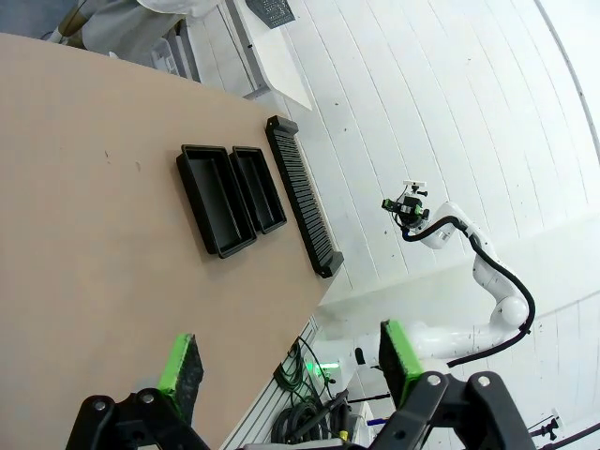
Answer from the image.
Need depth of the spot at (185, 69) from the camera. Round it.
I'd say 209 cm.
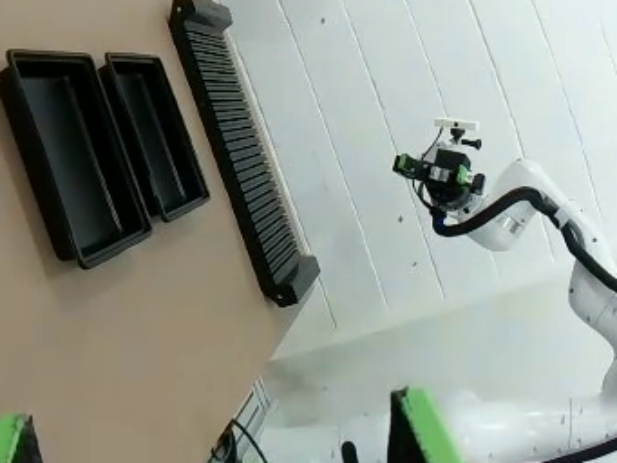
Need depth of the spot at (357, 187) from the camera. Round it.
I'd say 210 cm.
